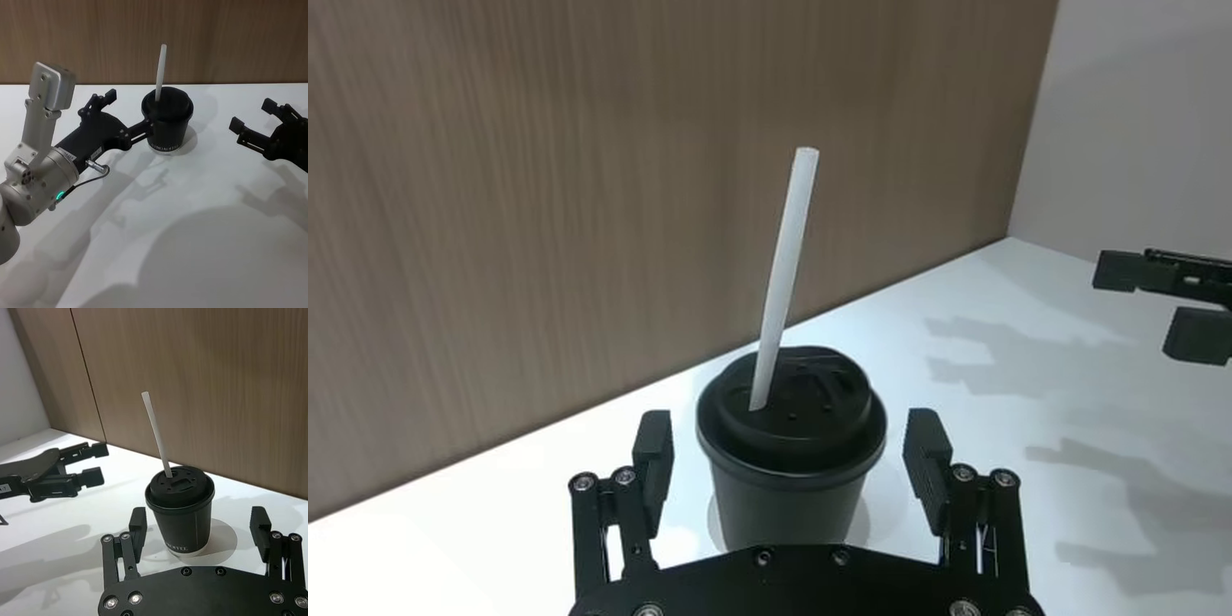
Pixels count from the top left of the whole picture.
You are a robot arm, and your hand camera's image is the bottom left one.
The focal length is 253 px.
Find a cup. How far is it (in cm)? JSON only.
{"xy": [180, 511], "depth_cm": 29.1}
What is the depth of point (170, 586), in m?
0.116
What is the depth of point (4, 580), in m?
0.351
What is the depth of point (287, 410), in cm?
38.1
